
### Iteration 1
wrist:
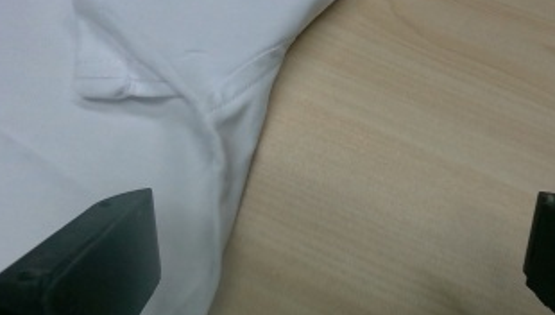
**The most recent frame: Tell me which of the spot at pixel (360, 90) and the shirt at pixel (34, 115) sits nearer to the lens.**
shirt at pixel (34, 115)


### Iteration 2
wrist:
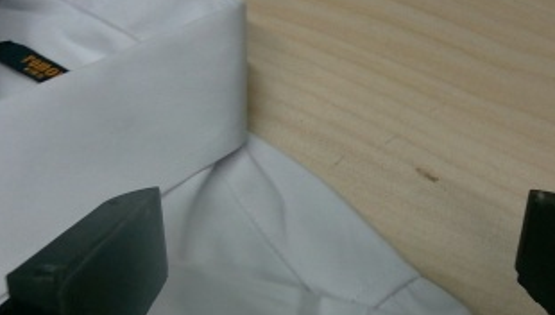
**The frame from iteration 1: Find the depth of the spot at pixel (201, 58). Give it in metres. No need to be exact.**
0.12

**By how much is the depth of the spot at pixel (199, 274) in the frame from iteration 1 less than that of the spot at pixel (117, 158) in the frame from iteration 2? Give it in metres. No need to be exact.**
0.02

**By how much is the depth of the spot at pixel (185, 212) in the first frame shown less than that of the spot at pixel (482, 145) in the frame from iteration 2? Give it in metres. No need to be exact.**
0.03

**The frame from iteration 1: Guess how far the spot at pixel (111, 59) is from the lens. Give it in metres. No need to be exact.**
0.13

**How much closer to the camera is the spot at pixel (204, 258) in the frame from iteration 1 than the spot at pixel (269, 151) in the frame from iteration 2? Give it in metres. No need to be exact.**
0.04

